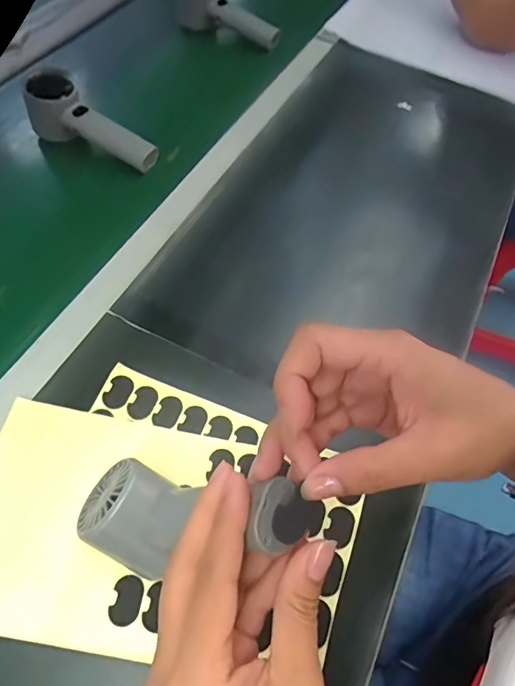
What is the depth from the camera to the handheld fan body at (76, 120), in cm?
50.7
